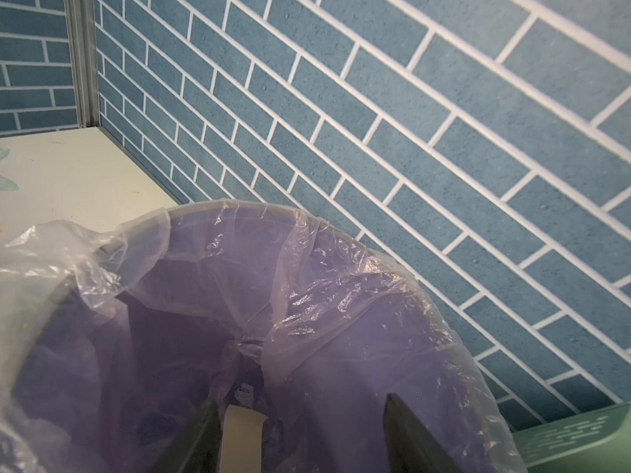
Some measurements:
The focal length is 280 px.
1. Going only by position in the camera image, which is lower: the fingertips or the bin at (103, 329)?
In the camera image, the fingertips appear lower than the bin at (103, 329).
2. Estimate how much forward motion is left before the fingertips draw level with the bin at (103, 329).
Estimated 4.2 centimeters.
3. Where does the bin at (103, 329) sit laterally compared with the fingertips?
About 9.5 centimeters left, I think.
